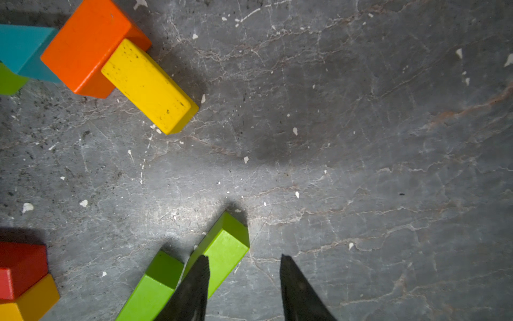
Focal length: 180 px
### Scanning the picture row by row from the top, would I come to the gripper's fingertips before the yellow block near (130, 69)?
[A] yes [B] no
B

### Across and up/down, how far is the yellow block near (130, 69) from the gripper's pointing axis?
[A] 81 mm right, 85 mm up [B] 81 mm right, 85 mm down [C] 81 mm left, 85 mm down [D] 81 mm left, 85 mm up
D

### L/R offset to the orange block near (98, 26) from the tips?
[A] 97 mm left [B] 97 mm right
A

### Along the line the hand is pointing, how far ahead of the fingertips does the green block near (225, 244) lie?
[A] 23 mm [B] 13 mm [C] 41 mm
C

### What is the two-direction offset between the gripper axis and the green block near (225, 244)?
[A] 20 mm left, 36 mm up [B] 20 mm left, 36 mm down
B

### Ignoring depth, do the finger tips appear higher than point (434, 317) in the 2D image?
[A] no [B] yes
B

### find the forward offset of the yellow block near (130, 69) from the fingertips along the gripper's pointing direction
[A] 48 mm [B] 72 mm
B

